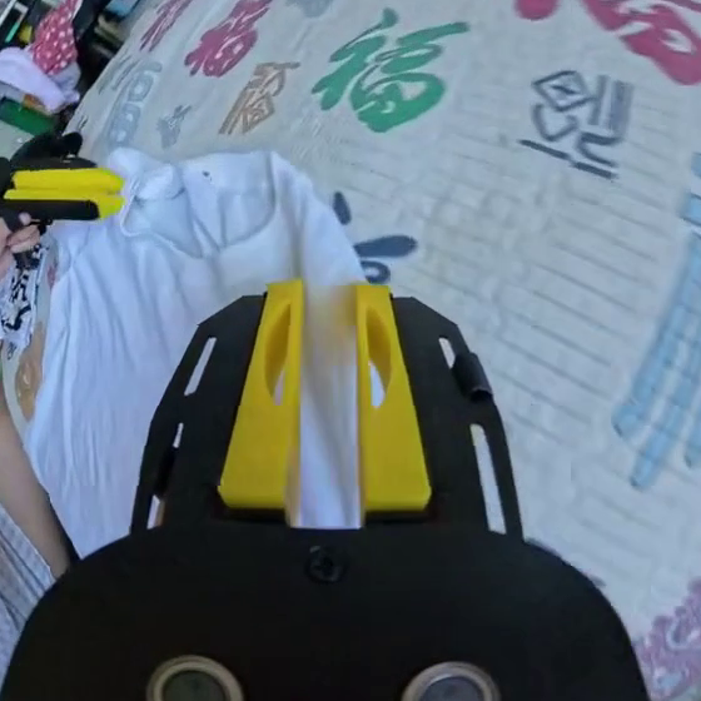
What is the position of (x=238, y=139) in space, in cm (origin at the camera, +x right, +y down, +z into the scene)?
(-8.6, -16.0, 22.9)

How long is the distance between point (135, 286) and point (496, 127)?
300 mm

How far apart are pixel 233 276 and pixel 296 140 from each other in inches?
3.91

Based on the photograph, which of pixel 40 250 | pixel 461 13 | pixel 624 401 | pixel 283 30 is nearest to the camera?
pixel 624 401

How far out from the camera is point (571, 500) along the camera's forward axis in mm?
133

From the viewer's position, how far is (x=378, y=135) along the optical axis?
6.96 inches

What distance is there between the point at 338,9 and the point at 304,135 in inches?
5.28

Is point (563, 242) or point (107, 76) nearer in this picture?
point (563, 242)

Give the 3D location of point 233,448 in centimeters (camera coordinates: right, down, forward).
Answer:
(-2.4, 2.1, 7.0)

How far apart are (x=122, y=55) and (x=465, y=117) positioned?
0.72 metres

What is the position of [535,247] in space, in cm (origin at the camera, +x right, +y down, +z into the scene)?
(8.4, -4.4, 14.3)

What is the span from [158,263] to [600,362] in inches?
11.91

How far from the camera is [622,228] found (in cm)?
12.5

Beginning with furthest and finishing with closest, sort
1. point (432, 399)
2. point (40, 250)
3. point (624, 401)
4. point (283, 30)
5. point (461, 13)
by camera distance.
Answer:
1. point (40, 250)
2. point (283, 30)
3. point (461, 13)
4. point (624, 401)
5. point (432, 399)

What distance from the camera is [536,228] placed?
14.2cm

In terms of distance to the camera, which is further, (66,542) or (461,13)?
(66,542)

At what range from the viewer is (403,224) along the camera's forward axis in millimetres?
170

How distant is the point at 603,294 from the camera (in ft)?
0.43

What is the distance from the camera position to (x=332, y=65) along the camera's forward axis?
195mm

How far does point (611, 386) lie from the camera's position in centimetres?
12.8

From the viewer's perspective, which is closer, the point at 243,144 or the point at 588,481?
the point at 588,481

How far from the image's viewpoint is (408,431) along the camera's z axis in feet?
0.25

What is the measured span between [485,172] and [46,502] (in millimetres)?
713
